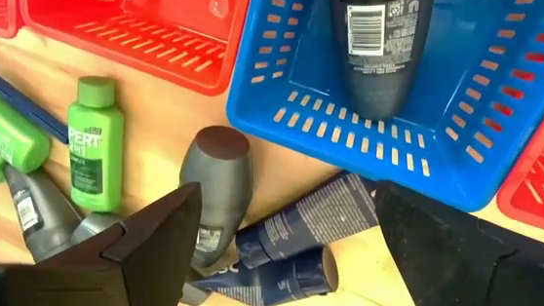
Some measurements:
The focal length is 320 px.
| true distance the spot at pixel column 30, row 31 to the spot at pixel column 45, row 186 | 12.2cm |
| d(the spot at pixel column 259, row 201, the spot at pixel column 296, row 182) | 3.1cm |
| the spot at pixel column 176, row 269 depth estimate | 8.3cm |
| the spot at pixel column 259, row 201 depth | 22.1cm |
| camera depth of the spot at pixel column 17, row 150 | 23.5cm |
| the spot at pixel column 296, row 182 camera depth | 20.9cm |
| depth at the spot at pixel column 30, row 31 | 22.3cm |
